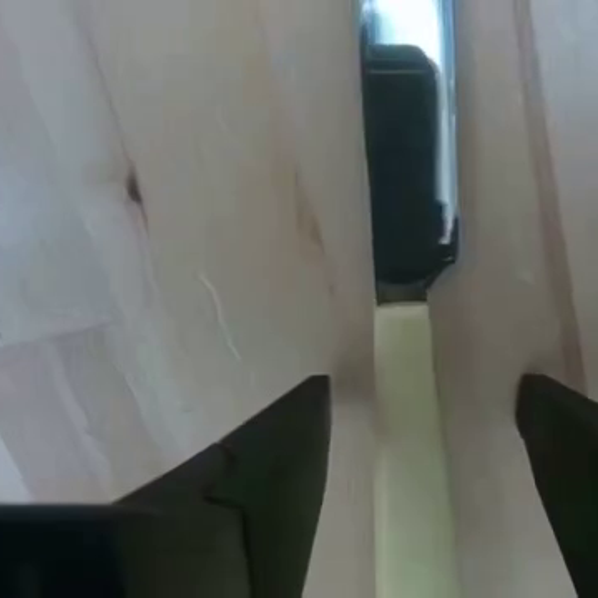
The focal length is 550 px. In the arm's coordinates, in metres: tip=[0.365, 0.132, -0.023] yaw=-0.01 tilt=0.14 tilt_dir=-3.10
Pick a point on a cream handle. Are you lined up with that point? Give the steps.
Cream handle: pixel (414, 514)
Where the gripper would land: (432, 393)
Offset right in the image ≈ -0.002 m
Offset up in the image ≈ -0.016 m
Image right, in the arm's axes = (cos(yaw), sin(yaw)) = (cos(-0.01), sin(-0.01)) = (1.000, -0.010)
Image up, in the arm's axes = (-sin(yaw), cos(yaw)) = (0.010, 1.000)
Move = offset right × image right + offset up × image up = -0.002 × (1.000, -0.010) + (-0.016) × (0.010, 1.000) = (-0.002, -0.016) m
Target = tip + move = (0.365, 0.132) + (-0.002, -0.016) = (0.363, 0.116) m
Length of the move = √((-0.002)² + (-0.016)²) = 0.016 m
Lined up (within 0.02 m)? 0.016 < 0.02, so yes
